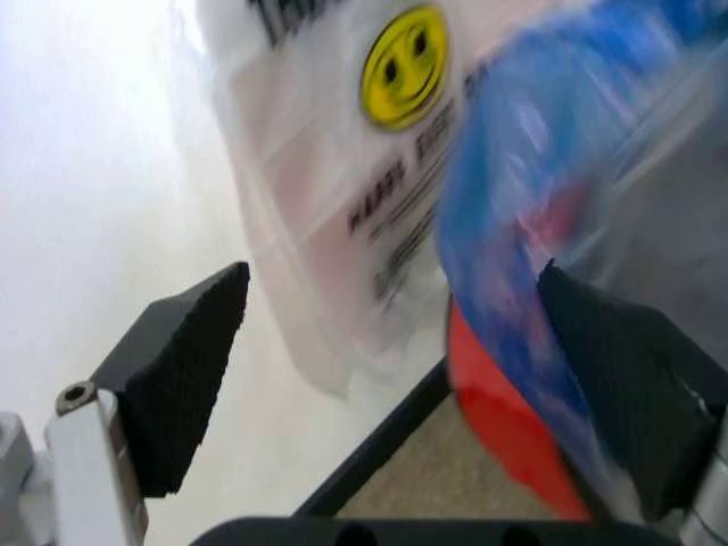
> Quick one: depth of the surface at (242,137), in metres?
That's 0.247 metres.
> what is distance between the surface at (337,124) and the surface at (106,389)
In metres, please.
0.260 metres
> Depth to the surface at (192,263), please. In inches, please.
Maybe 13.3 inches.
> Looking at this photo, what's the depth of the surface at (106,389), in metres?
It's roughly 0.072 metres from the lens.
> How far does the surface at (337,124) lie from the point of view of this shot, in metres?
0.306 metres, roughly.
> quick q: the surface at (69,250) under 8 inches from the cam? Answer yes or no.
no
